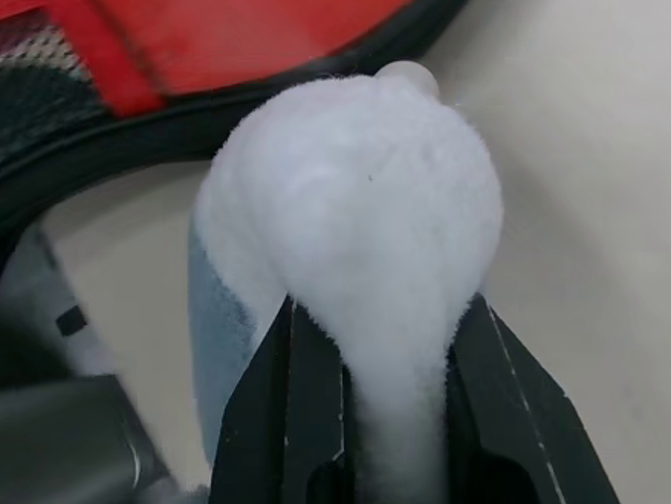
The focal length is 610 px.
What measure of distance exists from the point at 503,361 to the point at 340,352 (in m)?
0.019

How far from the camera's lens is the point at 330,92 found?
89 millimetres

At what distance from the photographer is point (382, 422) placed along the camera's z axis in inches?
2.67

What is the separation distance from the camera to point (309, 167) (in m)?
0.075

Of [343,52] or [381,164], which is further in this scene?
[343,52]

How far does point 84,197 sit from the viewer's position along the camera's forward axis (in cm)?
18.6

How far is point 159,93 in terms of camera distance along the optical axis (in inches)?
6.65

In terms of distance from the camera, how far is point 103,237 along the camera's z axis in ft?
0.608

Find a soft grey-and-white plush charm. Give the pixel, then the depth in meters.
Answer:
(347, 229), 0.071 meters

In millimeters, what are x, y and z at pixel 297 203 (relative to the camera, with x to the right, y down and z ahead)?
(-5, -6, 73)

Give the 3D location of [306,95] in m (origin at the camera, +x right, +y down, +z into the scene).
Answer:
(-0.004, -0.024, 0.091)

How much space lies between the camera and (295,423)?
0.204ft

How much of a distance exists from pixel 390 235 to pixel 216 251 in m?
0.037

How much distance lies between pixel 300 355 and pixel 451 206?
2.6 cm

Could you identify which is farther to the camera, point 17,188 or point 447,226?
point 17,188

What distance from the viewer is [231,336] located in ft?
0.334
